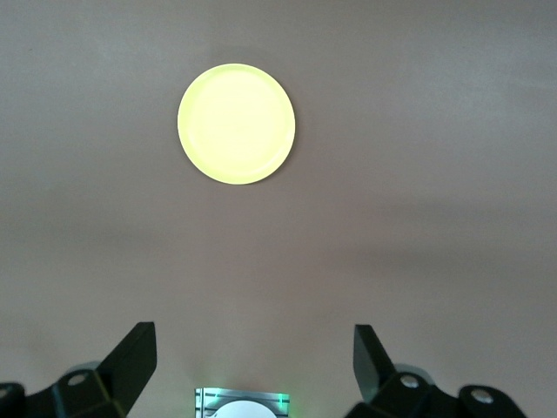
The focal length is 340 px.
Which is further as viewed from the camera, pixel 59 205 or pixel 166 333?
pixel 166 333

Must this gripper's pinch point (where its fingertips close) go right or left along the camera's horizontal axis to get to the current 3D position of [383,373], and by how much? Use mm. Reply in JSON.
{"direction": "right", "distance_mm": 46}

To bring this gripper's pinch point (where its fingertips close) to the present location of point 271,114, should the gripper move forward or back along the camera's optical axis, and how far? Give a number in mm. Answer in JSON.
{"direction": "forward", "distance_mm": 371}

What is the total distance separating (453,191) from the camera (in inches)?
22.24

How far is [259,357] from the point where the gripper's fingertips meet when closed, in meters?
0.549

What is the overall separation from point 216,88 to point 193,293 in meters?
0.366

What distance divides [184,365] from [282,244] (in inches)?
12.80

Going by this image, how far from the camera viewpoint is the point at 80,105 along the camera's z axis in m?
0.540

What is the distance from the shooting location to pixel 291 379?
673mm

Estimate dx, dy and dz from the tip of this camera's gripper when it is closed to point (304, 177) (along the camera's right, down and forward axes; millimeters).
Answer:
(50, -115, 400)

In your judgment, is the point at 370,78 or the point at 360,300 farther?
the point at 360,300

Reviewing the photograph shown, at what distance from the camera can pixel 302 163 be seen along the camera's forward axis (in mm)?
558

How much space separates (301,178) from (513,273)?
42.2 cm

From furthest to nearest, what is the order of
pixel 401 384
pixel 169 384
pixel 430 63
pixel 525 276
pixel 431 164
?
pixel 169 384
pixel 525 276
pixel 431 164
pixel 430 63
pixel 401 384

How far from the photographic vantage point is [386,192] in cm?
56.8

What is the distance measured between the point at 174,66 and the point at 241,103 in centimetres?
11.7

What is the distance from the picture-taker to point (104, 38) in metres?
0.512

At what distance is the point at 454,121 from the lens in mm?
535

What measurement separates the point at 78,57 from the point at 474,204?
68.7 cm

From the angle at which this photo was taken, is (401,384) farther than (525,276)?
No

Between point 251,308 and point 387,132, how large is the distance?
0.394 meters

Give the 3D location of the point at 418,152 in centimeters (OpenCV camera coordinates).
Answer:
(22.5, -9.4, 54.9)

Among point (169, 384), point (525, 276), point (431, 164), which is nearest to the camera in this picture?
point (431, 164)

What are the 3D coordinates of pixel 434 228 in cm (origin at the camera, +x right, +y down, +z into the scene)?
(26.8, 3.2, 58.3)

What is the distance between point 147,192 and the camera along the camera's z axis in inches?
22.69

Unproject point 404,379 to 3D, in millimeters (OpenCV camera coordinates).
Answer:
(39, 53, 106)

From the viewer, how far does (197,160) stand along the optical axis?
55.1 centimetres
